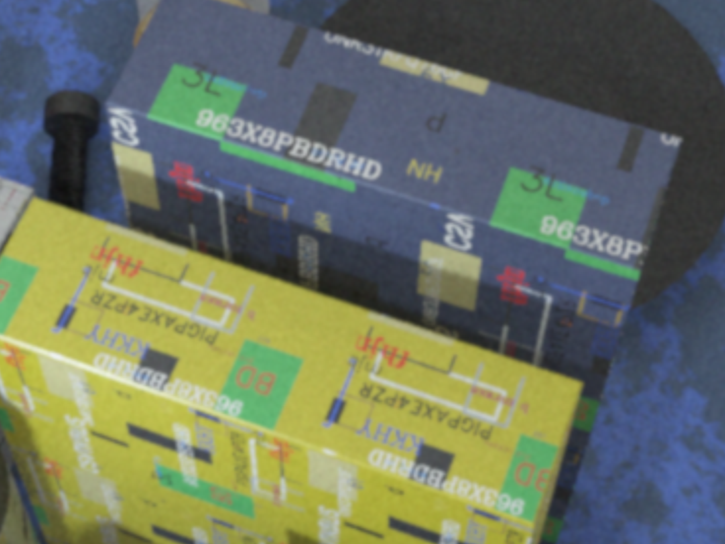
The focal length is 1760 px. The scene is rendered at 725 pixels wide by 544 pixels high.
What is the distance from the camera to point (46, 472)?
71.9cm

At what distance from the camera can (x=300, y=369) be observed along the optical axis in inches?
23.97

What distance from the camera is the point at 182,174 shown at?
0.651 metres

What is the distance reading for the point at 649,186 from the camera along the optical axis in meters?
0.613

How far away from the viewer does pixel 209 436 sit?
0.620 metres

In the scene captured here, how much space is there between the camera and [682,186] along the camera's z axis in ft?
3.152

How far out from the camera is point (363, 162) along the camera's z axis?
0.616 metres

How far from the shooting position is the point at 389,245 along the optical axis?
64.2 centimetres

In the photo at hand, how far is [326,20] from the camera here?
100.3 cm
